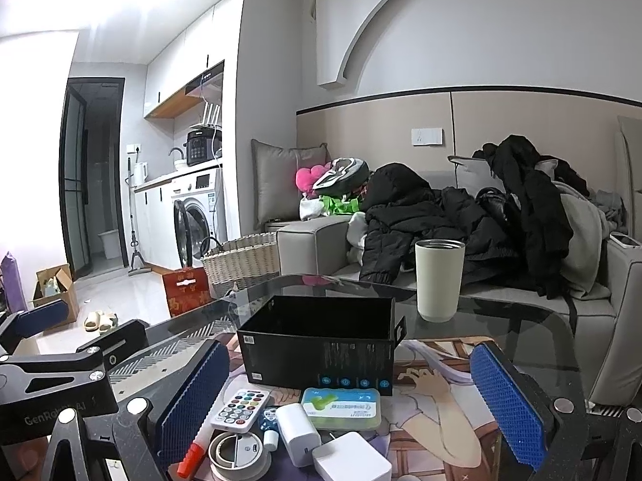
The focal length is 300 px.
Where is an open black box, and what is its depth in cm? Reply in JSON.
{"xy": [320, 342], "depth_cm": 28.0}
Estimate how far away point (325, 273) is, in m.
1.037
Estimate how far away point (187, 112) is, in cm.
240.5
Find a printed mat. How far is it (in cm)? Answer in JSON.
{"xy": [433, 409], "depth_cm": 26.8}
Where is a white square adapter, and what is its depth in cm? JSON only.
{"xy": [352, 460], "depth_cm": 18.8}
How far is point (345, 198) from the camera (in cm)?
140.7
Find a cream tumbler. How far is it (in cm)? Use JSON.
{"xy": [438, 280], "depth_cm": 44.4}
